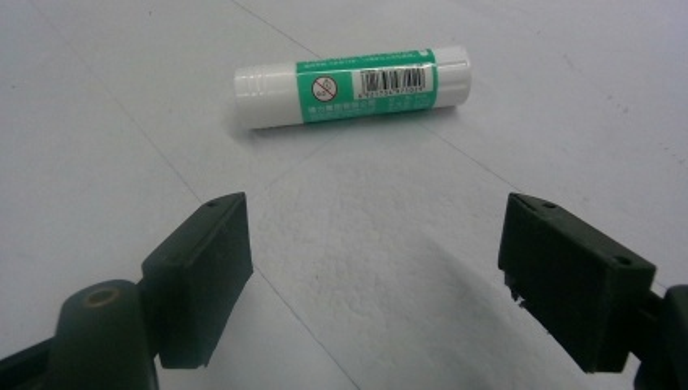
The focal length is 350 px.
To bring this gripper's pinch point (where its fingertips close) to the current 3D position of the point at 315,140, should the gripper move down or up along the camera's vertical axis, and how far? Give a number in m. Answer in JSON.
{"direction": "up", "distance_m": 0.030}

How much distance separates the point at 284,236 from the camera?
0.430ft

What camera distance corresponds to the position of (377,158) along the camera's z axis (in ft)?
0.487

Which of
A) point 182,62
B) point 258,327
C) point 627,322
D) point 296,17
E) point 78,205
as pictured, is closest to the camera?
point 627,322

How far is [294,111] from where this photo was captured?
14.4 centimetres

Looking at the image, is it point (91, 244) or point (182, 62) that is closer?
point (91, 244)

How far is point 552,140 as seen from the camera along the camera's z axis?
5.92 inches

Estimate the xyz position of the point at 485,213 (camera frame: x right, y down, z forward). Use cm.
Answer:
(5.4, 0.7, 13.3)

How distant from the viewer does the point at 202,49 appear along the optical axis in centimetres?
19.3

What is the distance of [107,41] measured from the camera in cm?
20.1

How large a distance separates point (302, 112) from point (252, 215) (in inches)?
1.82

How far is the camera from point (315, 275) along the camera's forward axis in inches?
4.83

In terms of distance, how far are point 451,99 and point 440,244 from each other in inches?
2.50

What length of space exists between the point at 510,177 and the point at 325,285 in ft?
0.278

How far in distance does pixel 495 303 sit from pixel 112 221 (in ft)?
0.473

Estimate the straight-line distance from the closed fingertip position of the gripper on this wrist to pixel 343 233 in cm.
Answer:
2.2

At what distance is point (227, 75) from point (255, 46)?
0.027 m

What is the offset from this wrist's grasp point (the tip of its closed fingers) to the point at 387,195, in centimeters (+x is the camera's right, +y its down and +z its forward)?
(0.8, -0.6, 2.6)

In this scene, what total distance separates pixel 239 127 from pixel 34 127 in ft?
0.325

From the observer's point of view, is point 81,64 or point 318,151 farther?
point 81,64

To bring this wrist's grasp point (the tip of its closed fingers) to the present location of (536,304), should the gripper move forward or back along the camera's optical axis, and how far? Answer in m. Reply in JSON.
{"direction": "back", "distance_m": 0.031}

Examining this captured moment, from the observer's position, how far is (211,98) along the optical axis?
172mm

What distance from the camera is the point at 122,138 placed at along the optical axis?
0.525ft

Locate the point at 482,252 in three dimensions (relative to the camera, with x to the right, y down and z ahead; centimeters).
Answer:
(4.9, 2.1, 12.5)

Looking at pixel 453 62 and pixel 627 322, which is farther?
pixel 453 62

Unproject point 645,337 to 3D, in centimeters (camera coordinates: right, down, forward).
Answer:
(5.3, 2.5, 6.2)

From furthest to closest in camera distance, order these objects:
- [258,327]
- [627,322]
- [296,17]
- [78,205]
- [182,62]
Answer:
[296,17], [182,62], [78,205], [258,327], [627,322]
